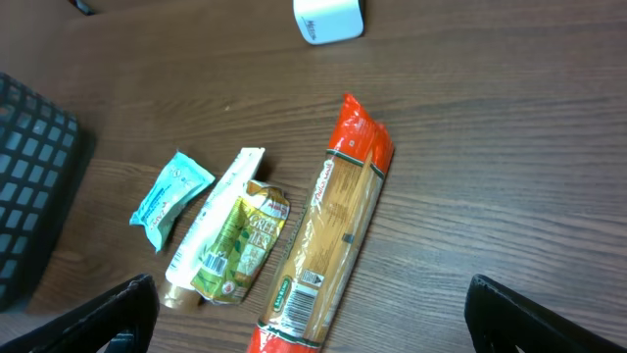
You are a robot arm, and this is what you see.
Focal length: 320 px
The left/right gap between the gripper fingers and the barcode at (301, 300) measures 1.0 cm to the left.
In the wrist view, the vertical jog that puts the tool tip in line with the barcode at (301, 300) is 15.5 cm down.
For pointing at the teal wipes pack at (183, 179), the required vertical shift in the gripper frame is down.
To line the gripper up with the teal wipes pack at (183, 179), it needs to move 17.7 cm to the left.
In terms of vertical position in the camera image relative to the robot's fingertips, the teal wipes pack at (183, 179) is further up.
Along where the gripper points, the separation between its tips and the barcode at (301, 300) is 14.6 cm.
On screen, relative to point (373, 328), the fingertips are higher.
